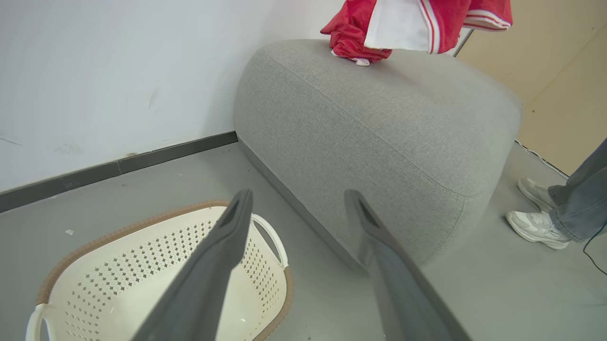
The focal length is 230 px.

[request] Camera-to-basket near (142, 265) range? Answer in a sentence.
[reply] The basket near (142, 265) has a depth from the camera of 376 millimetres.
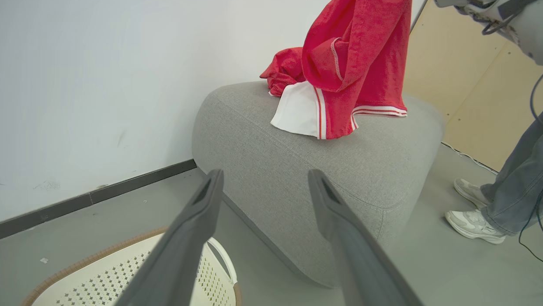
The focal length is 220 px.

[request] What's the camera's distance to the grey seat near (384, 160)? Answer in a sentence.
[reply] The z-distance from the camera to the grey seat near (384, 160) is 427 millimetres.
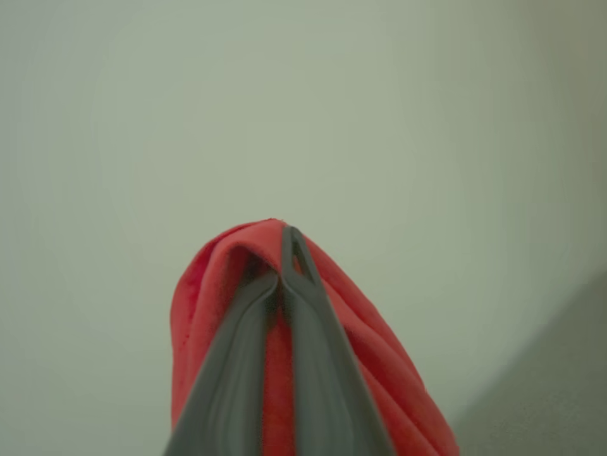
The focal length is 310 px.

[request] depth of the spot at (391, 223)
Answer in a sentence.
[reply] The camera sees the spot at (391, 223) at a depth of 433 millimetres.
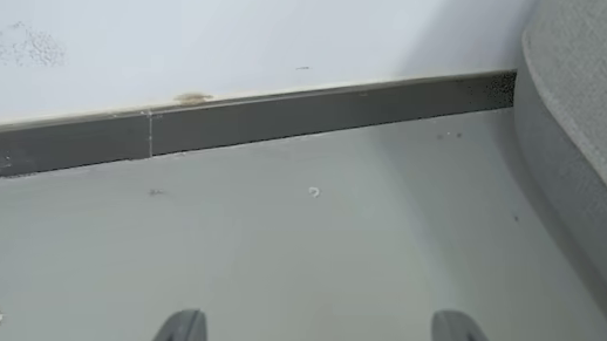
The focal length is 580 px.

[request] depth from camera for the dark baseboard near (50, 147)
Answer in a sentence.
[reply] The dark baseboard near (50, 147) appears at a camera distance of 412 millimetres.
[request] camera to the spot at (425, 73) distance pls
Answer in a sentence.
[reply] Relative to the camera, the spot at (425, 73) sits at a depth of 499 millimetres.
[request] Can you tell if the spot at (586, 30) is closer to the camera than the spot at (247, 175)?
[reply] Yes
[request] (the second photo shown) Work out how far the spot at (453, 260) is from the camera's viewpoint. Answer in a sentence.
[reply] The spot at (453, 260) has a depth from the camera of 779 millimetres.
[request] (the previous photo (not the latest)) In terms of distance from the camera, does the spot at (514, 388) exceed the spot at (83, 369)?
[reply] Yes
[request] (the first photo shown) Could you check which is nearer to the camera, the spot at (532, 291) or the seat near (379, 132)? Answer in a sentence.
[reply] In the comparison between the spot at (532, 291) and the seat near (379, 132), the closer to the camera is the seat near (379, 132).
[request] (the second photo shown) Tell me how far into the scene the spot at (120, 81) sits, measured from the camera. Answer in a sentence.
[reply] The spot at (120, 81) has a depth from the camera of 443 millimetres.
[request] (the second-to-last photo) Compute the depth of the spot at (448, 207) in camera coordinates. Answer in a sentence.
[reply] The image puts the spot at (448, 207) at a depth of 484 millimetres.
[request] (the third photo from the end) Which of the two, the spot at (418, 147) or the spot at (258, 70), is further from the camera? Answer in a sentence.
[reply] For the spot at (418, 147) versus the spot at (258, 70), the deeper object is the spot at (258, 70).
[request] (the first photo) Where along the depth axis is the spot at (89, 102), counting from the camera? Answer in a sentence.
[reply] Measured from the camera, the spot at (89, 102) is 404 millimetres away.
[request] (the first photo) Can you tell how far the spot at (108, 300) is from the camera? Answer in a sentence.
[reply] Seen from the camera, the spot at (108, 300) lies at a depth of 353 millimetres.
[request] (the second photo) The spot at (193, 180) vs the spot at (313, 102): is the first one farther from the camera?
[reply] Yes
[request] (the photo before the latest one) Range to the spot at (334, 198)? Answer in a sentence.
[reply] The spot at (334, 198) sits 394 millimetres from the camera.
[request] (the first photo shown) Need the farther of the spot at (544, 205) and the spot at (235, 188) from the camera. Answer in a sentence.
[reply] Comparing how far the spot at (544, 205) and the spot at (235, 188) are from the camera, the farther is the spot at (544, 205).
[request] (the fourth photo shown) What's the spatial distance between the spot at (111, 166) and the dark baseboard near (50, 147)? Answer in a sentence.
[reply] The distance from the spot at (111, 166) to the dark baseboard near (50, 147) is 44 millimetres.
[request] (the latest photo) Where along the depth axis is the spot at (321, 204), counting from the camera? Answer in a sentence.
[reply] The spot at (321, 204) sits 450 millimetres from the camera.
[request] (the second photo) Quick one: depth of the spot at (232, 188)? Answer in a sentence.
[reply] From where the picture was taken, the spot at (232, 188) is about 527 millimetres away.
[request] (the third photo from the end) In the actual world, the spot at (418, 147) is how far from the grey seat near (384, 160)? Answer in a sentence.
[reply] The direct distance between the spot at (418, 147) and the grey seat near (384, 160) works out to 229 millimetres.
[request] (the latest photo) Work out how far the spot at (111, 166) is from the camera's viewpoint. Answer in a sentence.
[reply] From where the picture was taken, the spot at (111, 166) is about 436 millimetres away.
